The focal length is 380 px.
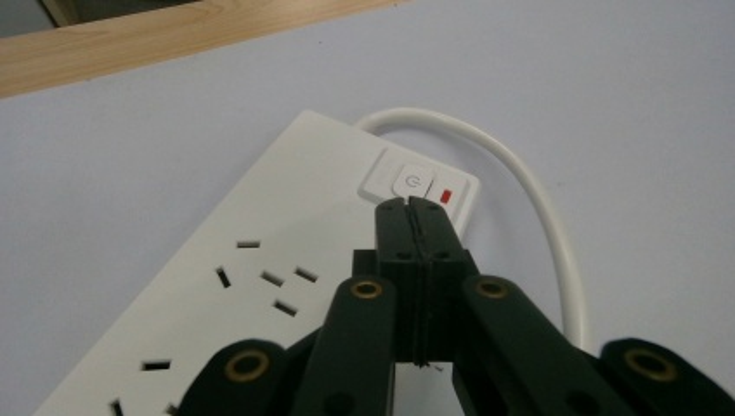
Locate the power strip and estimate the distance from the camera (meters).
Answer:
[215,260], 0.126 meters

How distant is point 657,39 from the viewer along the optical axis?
0.905ft

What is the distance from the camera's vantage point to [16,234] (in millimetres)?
152

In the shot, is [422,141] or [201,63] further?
[201,63]

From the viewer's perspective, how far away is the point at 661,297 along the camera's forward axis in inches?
6.22

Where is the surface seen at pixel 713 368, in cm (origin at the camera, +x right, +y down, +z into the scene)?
(13.2, 6.1, 14.3)

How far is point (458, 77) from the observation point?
0.759ft

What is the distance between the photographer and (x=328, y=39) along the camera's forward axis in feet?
0.799

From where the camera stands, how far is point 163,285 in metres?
0.120

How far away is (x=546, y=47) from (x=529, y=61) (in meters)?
0.024

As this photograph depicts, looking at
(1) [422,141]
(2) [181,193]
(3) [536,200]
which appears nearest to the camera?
(3) [536,200]

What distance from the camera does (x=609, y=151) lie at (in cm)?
20.5

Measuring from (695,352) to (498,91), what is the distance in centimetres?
15.9

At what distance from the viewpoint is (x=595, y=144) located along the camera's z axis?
0.207 metres

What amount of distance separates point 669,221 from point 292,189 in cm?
18.0

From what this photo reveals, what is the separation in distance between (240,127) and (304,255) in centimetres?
9.8

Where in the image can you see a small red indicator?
[448, 196]

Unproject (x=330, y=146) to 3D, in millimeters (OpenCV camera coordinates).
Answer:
(-16, -26, 158)

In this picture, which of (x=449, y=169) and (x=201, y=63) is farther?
(x=201, y=63)
